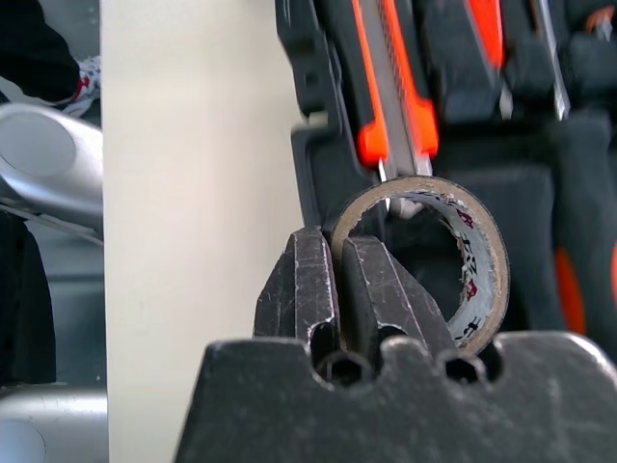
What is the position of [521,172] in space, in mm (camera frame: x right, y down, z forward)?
(76, -20, 133)

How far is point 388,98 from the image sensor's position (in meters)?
0.142

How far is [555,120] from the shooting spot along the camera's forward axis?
13.8 cm

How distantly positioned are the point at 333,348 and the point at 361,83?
0.361 feet

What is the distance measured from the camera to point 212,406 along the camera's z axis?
4.9 cm

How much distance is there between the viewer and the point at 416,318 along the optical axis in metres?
0.064

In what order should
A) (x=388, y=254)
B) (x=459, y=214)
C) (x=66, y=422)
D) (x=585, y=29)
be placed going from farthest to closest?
(x=66, y=422)
(x=585, y=29)
(x=459, y=214)
(x=388, y=254)

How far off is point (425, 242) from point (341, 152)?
0.042 m

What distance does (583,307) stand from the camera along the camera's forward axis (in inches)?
4.76

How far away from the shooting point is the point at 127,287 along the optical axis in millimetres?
161

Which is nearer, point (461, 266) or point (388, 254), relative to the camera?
point (388, 254)

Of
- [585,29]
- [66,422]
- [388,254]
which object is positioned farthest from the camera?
[66,422]

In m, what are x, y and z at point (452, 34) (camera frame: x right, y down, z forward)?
(0.057, -0.075, 0.145)

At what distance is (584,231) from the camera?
12.6cm

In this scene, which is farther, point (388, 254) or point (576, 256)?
point (576, 256)

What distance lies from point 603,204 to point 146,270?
0.174m

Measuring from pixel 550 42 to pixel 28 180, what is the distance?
0.380 meters

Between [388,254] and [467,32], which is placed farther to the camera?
[467,32]

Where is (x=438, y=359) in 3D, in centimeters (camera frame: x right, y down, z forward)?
(2.2, 2.1, 6.1)

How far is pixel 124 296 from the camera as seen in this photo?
16.0 centimetres

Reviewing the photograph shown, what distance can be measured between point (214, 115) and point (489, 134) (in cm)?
11.8

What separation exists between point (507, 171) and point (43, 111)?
1.212 feet

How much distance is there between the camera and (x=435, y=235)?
0.408 feet
